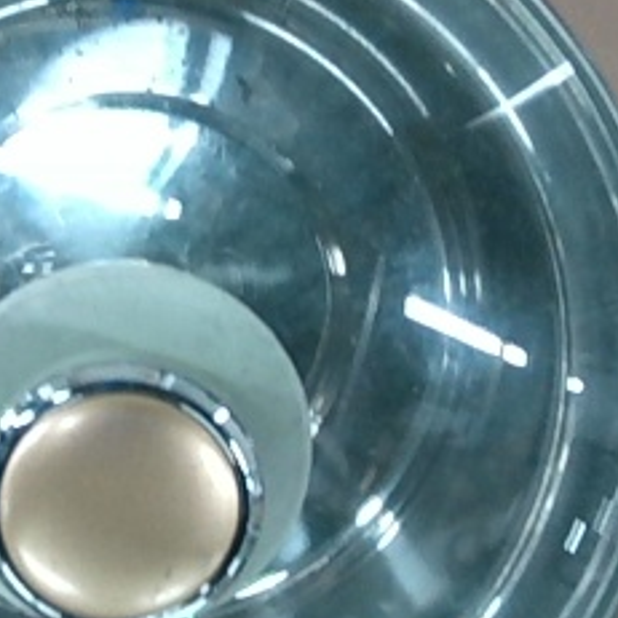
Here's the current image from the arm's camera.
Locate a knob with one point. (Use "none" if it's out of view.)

(121, 501)

